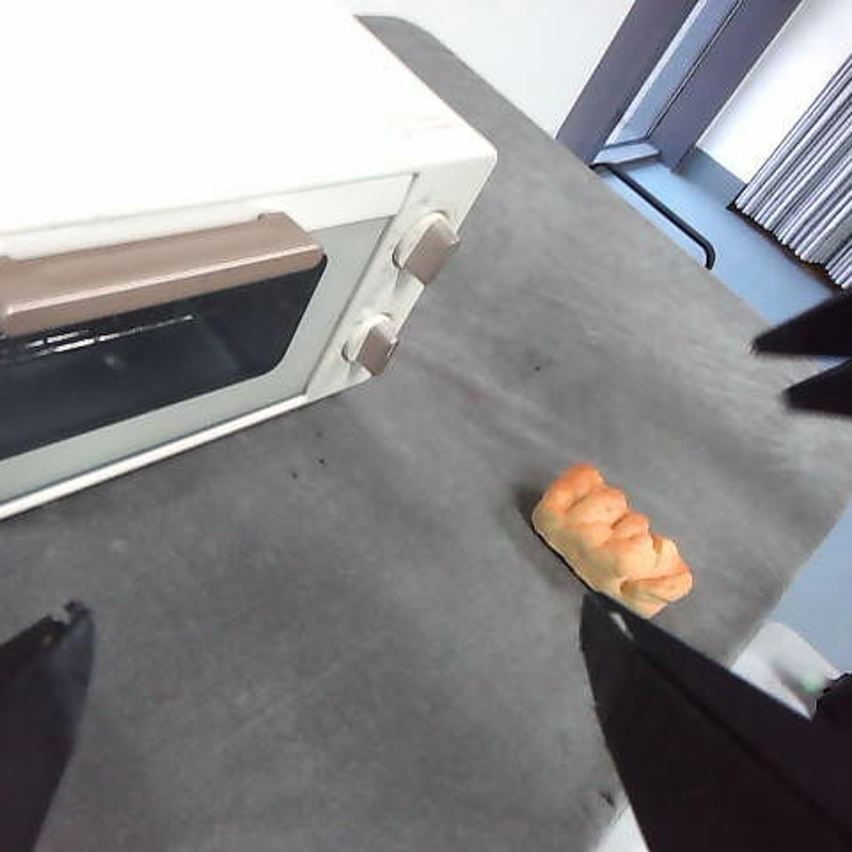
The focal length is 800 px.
Q: distance left right from fingers to the bread? (Unit: centimetres) Use a full sentence.
A: Centering the tool tip on the bread calls for a sideways translation of 15.8 cm to the right.
Q: Should the end effector go left or right so it's aligned with the handle located at [36, 293]? Use a full sentence.
A: Relative to the gripper, the handle located at [36, 293] is on the left.
Q: Identify whether the end effector should move up or down in the wrist image to point at the handle located at [36, 293]. Use a full sentence.
A: To point right at the handle located at [36, 293], the image-frame shift for the gripper is up.
Q: how far do the fingers have to go forward to get to the bread
(Unit: centimetres) Use a full sentence.
A: Along where the gripper points, the separation between its tips and the bread is 36.5 cm.
Q: Report the distance the handle located at [36, 293] lies ahead of the fingertips along the gripper's heading. (Unit: centimetres) Use a full sentence.
A: Counting only the direction the gripper points, the handle located at [36, 293] is ahead of the jaw tips by 14.7 cm.
